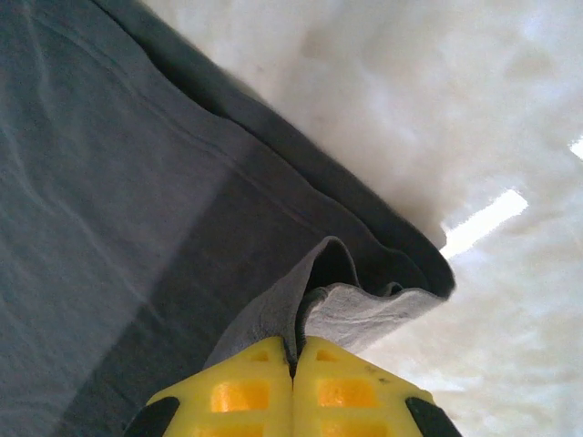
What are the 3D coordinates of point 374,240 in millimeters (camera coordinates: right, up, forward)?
(39, -9, 169)

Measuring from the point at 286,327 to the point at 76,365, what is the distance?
0.992 ft

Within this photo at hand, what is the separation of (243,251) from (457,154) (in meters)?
0.117

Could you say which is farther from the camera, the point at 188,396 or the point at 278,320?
the point at 278,320

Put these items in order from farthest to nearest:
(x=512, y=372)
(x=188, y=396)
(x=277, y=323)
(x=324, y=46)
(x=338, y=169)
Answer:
(x=512, y=372) → (x=338, y=169) → (x=324, y=46) → (x=277, y=323) → (x=188, y=396)

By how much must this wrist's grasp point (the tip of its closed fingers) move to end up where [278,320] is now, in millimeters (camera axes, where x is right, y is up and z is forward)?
(-4, 9, 4)

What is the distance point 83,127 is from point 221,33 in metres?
0.098

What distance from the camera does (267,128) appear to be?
16.4 centimetres

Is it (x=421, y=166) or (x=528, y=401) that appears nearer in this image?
(x=421, y=166)

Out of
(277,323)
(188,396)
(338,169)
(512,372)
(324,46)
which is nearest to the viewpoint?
(188,396)

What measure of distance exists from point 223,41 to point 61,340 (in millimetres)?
283

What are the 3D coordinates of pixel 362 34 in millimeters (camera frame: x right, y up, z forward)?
(27, 72, 135)

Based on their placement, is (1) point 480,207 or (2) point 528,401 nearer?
(1) point 480,207

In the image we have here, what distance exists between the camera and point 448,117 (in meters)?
0.139

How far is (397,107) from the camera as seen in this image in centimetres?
14.3

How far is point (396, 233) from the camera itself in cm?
16.6

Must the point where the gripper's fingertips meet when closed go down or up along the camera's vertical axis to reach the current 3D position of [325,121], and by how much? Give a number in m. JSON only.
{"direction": "up", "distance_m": 0.079}

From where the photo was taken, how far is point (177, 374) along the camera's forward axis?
0.271m

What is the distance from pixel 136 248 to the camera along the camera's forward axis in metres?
0.223

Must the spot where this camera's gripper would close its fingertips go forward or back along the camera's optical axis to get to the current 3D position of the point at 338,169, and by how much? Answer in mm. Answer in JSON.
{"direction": "forward", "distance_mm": 69}

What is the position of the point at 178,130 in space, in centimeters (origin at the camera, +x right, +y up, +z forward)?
(-5.6, 4.5, 17.7)

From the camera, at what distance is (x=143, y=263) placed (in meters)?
0.227

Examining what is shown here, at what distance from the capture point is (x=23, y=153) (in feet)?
0.702

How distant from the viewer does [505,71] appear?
12.7cm

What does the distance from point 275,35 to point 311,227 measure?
0.087 m

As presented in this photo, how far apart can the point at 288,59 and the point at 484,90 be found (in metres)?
0.077

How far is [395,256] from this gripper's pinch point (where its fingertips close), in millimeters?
92
